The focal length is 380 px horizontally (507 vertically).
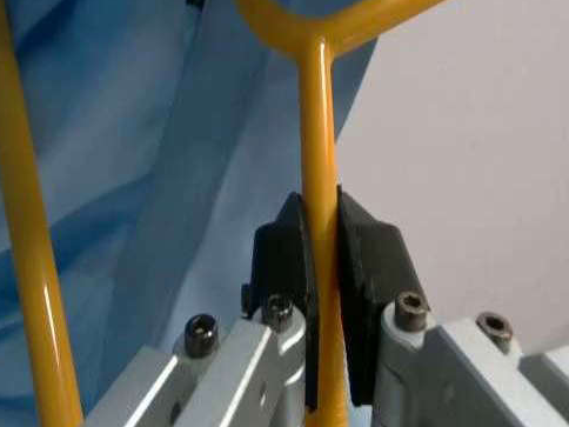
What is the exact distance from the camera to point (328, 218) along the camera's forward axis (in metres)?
0.126

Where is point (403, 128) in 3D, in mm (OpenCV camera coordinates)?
(167, -89, 538)

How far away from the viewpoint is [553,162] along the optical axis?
54.5 centimetres

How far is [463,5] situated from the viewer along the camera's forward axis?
1.719ft

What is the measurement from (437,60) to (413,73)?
37 millimetres

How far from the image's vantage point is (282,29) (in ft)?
0.457

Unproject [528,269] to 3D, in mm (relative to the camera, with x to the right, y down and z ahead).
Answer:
(358, 62, 555)

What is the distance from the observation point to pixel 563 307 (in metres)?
0.559

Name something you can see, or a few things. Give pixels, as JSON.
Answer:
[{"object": "yellow hanger", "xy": [318, 126]}]

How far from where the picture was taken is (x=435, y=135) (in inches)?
21.22

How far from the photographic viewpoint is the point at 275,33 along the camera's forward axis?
140 millimetres

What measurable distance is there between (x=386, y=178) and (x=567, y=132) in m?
0.264

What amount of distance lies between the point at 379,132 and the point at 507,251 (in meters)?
0.230

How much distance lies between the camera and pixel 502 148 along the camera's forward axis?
54.2cm

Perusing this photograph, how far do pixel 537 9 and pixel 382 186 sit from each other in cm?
27.9
